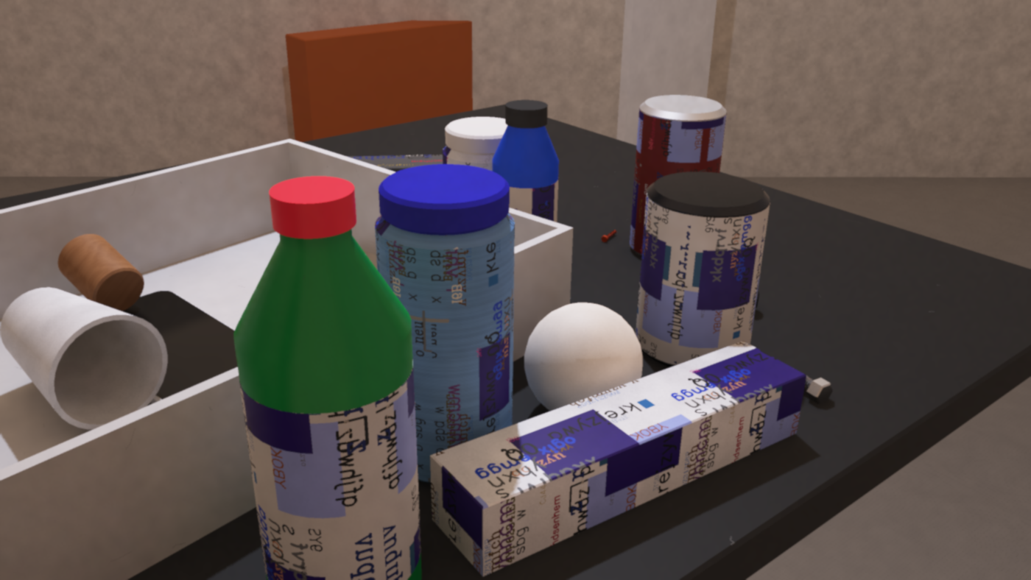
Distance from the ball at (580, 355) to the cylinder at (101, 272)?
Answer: 324 mm
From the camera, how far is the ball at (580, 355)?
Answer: 482 mm
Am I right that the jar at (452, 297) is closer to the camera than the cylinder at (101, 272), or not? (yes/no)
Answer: yes
